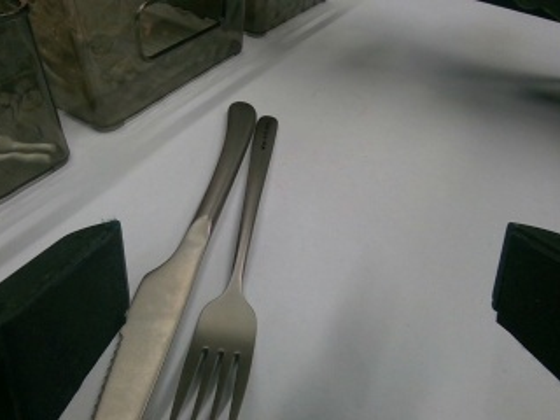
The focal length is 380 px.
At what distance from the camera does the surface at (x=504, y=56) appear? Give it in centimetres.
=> 37.7 cm
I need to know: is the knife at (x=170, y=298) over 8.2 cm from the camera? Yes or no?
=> Yes
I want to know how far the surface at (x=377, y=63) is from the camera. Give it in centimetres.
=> 32.9 cm
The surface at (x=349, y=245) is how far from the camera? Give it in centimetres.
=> 18.8 cm
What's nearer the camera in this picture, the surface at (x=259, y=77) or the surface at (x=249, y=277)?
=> The surface at (x=249, y=277)
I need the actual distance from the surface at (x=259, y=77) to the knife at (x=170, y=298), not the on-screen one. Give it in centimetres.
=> 19.2 cm
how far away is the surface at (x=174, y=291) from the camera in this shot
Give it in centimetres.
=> 15.6 cm
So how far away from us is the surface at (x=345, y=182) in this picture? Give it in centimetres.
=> 21.9 cm
